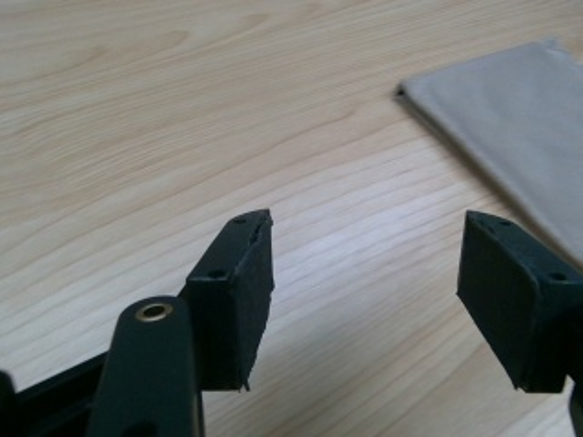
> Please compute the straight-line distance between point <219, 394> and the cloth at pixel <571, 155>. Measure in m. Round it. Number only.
0.19
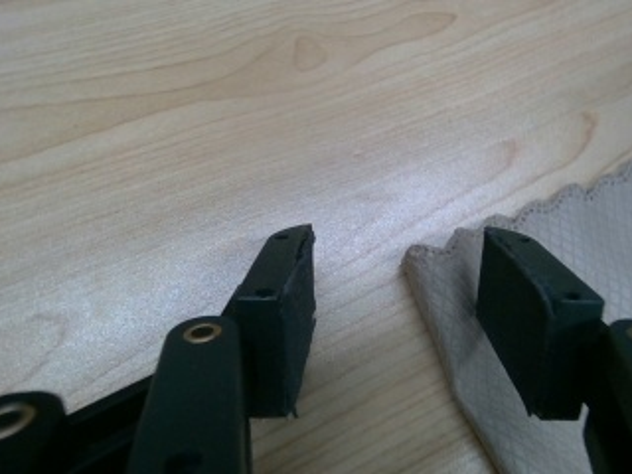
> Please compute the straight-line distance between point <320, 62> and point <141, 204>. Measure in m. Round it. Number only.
0.07
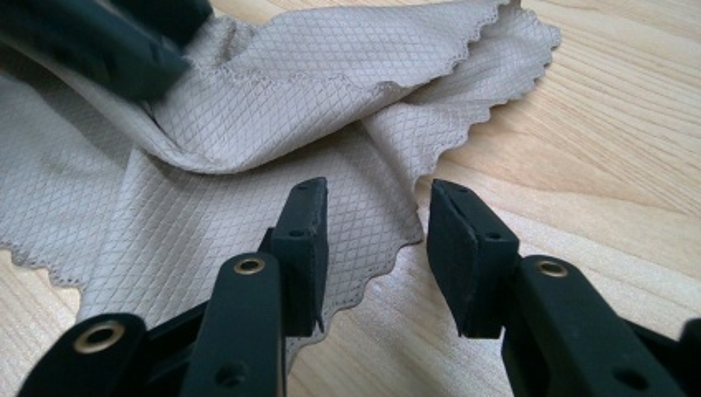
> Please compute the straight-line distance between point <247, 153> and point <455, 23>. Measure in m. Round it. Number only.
0.09
